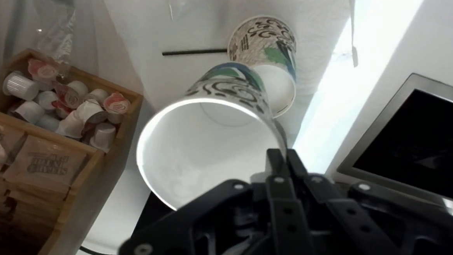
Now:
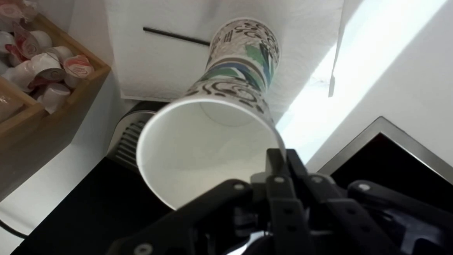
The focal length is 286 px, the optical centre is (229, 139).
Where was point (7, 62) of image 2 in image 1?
[56, 116]
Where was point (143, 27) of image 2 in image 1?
[162, 53]
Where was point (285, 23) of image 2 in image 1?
[294, 10]
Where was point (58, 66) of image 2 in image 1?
[100, 109]
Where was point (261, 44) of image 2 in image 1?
[278, 42]
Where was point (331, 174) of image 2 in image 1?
[374, 140]
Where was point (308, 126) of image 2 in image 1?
[340, 100]
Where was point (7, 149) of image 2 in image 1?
[85, 195]
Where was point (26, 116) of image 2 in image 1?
[93, 164]
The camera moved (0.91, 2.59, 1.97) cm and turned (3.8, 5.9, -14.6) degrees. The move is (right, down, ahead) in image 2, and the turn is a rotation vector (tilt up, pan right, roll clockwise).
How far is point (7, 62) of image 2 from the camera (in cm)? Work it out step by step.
In image 1: (56, 116)
Lens distortion: small
Without the rotation = (56, 116) rotated by (-3.8, -5.9, 14.6) degrees = (25, 85)
Parallax in y = 85 - 62 = 23 px
Pixels from centre = 85 - 139 = -54 px
Depth = (focal length × move down - pixels from centre × move ahead) / parallax = (286 × 2.59 - (-54) × 1.97) / 23 = (740.74 - (-106.38)) / 23 = 847.12 / 23 = 36.8 cm
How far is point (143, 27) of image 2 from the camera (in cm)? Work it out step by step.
In image 1: (162, 53)
Lens distortion: small
Without the rotation = (162, 53) rotated by (-3.8, -5.9, 14.6) degrees = (154, 53)
Parallax in y = 53 - 27 = 26 px
Pixels from centre = 53 - 139 = -86 px
Depth = (focal length × move down - pixels from centre × move ahead) / parallax = (286 × 2.59 - (-86) × 1.97) / 26 = (740.74 - (-169.42)) / 26 = 910.16 / 26 = 35.0 cm
